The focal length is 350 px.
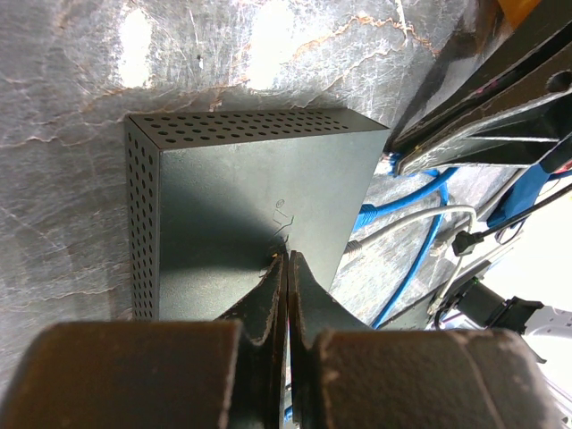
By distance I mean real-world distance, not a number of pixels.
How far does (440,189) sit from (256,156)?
22.6 cm

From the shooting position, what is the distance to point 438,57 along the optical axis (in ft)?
0.612

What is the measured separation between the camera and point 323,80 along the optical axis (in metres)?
0.143

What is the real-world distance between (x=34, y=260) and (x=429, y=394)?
11.9cm

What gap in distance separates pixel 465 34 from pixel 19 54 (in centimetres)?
20.3

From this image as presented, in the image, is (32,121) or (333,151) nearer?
(32,121)

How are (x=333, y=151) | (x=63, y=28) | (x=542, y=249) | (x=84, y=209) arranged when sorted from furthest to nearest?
(x=542, y=249) → (x=333, y=151) → (x=84, y=209) → (x=63, y=28)

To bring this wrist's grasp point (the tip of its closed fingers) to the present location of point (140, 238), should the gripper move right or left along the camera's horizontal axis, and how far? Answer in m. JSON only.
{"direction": "left", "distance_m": 0.047}

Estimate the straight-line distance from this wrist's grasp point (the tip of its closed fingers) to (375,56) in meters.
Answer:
0.098

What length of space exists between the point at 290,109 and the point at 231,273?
0.068 metres

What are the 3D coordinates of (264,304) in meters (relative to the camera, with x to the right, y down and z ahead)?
(-0.007, 0.023, 0.091)

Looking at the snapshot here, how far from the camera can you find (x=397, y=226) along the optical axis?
0.822 ft

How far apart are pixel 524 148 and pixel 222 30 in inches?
7.10

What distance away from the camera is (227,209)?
4.37 inches

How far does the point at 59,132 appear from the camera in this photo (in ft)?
0.303

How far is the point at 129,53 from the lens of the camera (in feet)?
0.304

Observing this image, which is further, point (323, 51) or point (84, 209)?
point (323, 51)

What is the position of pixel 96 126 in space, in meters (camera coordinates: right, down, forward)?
(-0.055, -0.025, 0.097)

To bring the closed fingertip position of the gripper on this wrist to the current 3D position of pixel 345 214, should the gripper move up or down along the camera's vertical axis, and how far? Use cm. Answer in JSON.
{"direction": "up", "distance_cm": 1.9}

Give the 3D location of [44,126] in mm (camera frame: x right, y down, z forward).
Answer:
(-64, -23, 89)

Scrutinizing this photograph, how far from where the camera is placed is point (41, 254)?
4.22 inches

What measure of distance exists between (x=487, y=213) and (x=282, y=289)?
17.06 inches

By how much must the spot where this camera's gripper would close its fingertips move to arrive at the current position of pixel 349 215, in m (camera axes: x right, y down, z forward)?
(0.030, -0.019, 0.017)

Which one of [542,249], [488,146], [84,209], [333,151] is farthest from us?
[542,249]

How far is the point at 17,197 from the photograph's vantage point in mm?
94

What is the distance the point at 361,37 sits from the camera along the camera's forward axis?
14.3cm

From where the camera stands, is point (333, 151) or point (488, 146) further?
point (488, 146)
